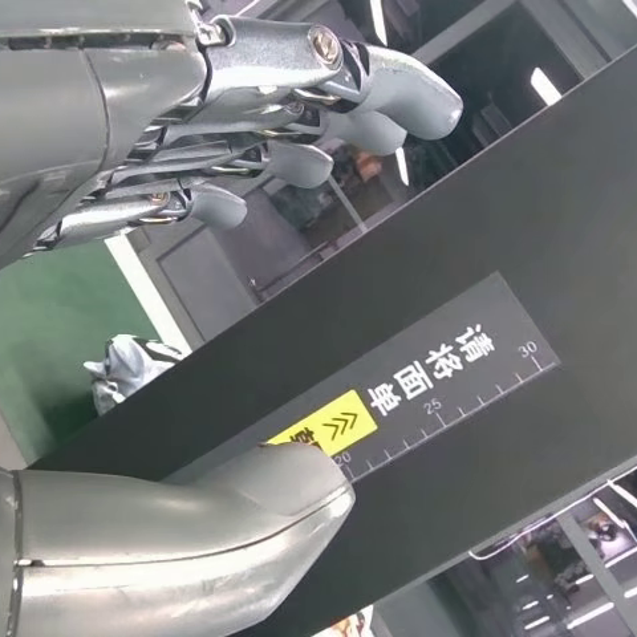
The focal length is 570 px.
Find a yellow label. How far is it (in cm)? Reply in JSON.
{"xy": [340, 424], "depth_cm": 28.3}
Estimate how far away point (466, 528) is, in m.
0.27
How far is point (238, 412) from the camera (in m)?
0.30
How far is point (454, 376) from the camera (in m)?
0.27
